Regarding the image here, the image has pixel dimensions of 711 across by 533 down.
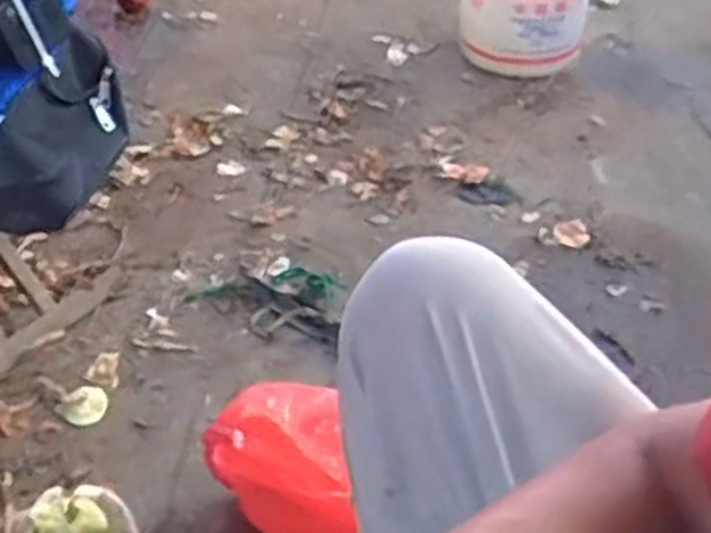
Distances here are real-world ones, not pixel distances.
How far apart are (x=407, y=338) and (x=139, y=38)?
4.571 ft

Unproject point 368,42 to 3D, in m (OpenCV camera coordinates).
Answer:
(0.024, -0.424, 1.741)

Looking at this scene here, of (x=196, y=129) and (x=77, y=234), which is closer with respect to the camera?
(x=77, y=234)

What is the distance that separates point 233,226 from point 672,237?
2.012 ft

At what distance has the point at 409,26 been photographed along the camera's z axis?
70.84 inches

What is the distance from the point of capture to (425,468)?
20.43 inches

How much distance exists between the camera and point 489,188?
137.1cm

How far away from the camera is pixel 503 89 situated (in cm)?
163.1

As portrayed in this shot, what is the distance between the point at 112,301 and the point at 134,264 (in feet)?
0.231

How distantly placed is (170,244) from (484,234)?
1.440 ft

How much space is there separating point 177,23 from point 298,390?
44.13 inches

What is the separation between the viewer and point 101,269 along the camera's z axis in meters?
1.230

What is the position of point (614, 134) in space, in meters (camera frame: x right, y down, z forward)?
(0.429, -0.218, 1.515)

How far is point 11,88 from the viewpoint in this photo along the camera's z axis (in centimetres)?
91.0

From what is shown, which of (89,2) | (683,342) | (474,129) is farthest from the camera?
(89,2)

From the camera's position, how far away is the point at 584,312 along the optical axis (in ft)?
3.801

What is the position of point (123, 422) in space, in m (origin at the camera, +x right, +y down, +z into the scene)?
(-0.259, 0.174, 1.053)

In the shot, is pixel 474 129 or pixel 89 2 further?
pixel 89 2

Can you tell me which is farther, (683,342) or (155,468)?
(683,342)

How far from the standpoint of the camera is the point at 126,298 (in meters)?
1.193

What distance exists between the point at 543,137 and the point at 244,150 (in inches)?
19.11

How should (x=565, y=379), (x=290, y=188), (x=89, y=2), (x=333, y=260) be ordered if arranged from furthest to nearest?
(x=89, y=2)
(x=290, y=188)
(x=333, y=260)
(x=565, y=379)

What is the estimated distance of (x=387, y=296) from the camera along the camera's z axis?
540mm
